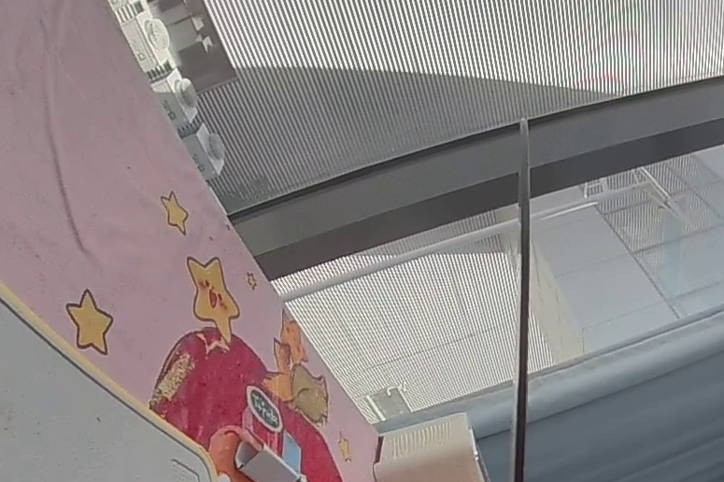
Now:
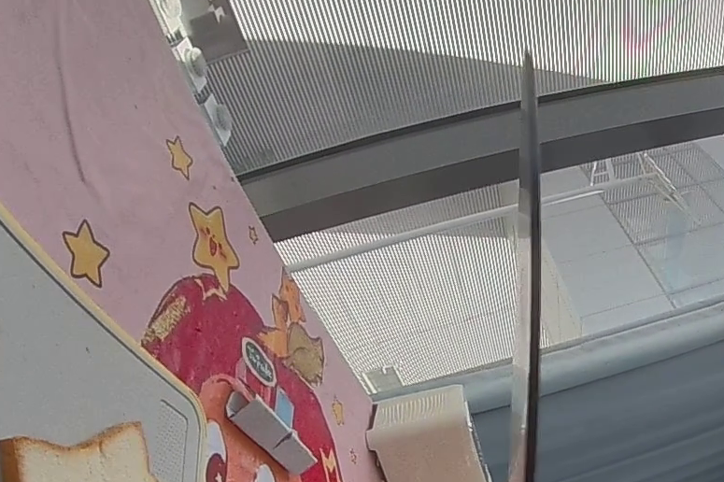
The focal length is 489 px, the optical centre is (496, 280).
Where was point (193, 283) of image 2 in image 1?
[196, 338]
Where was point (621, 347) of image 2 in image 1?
[623, 362]
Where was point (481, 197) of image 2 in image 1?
[477, 219]
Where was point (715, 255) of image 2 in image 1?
[711, 265]
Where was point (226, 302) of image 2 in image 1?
[229, 352]
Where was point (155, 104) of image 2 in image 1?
[147, 161]
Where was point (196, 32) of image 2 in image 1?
[185, 62]
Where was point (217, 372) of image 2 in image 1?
[224, 424]
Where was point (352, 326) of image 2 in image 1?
[354, 356]
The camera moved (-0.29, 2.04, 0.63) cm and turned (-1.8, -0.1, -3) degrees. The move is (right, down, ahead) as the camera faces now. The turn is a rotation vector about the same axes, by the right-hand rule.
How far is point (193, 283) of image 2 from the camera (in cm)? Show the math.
In image 1: (196, 338)
Lens distortion: too large to triangulate
Depth by eye ≈ 34.5 cm
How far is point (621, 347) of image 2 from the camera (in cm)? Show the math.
In image 1: (623, 362)
Lens distortion: small
With the camera's turn undone = (623, 362) rotated by (1.8, 0.1, 3) degrees = (619, 353)
Disparity in y = 353 - 347 = 6 px, too small to triangulate
Depth by eye ≈ 122.6 cm
